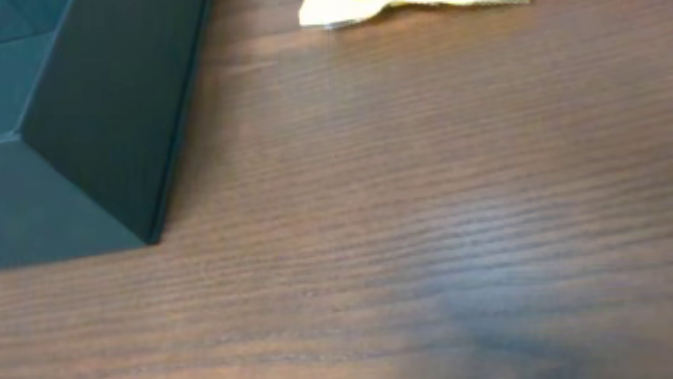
point [576, 305] observed depth: 18.5 centimetres.
point [221, 124] distance from lens: 29.3 centimetres.
direct distance point [23, 71]–point [358, 81]: 22.3 centimetres.
point [358, 81] depth value: 28.0 centimetres.
range to point [400, 122]: 25.6 centimetres.
